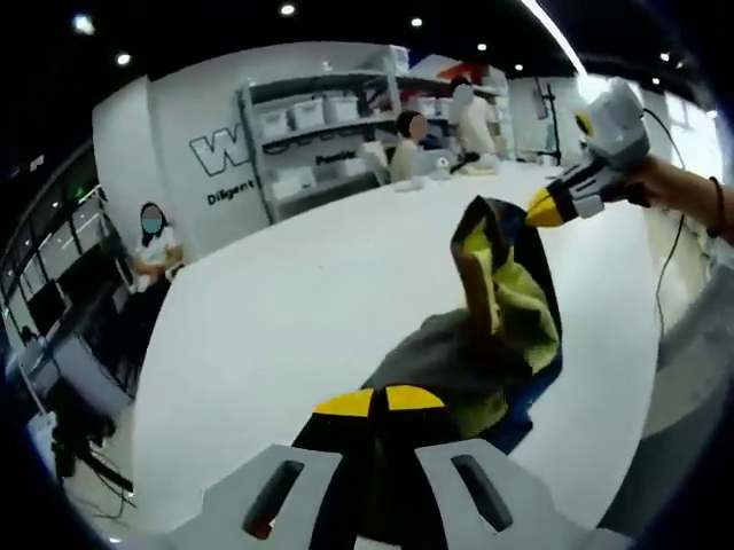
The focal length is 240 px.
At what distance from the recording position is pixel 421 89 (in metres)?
2.724

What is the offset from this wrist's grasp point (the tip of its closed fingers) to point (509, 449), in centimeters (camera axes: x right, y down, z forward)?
(12.3, 10.2, 2.1)

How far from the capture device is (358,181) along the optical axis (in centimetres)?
273.5

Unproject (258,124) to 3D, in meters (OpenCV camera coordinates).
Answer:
(-0.953, -1.265, 1.603)

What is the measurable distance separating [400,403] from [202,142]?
275.4cm

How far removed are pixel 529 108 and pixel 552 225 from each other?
207.94 inches

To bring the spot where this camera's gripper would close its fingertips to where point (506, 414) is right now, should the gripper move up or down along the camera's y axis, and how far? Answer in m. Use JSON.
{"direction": "down", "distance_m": 0.074}

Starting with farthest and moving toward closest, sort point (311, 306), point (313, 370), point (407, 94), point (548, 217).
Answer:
1. point (407, 94)
2. point (311, 306)
3. point (313, 370)
4. point (548, 217)

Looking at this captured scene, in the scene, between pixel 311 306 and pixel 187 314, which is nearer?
pixel 311 306

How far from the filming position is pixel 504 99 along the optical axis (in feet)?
10.979

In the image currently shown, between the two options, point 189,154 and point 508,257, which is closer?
point 508,257

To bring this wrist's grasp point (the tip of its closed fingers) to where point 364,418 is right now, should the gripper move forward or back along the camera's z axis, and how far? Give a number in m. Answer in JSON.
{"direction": "back", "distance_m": 0.046}

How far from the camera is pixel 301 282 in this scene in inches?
18.96

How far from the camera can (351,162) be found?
7.397 feet

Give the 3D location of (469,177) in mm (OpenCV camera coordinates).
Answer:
(515, -516, 1142)

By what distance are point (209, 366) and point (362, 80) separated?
2.950 meters

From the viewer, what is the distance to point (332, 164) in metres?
2.645

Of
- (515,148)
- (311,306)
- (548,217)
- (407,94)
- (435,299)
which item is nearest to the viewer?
(548,217)

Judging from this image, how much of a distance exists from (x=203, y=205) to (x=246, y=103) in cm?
112.9

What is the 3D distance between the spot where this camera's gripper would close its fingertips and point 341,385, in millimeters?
154

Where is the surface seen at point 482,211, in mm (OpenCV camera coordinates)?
(92, -53, 184)

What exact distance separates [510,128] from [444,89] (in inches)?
75.58

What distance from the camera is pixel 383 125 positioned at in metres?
2.826

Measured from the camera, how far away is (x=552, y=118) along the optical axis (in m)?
1.338

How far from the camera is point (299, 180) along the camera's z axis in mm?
2170

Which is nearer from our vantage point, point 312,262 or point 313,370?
point 313,370

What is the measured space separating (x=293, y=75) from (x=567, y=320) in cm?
239.2
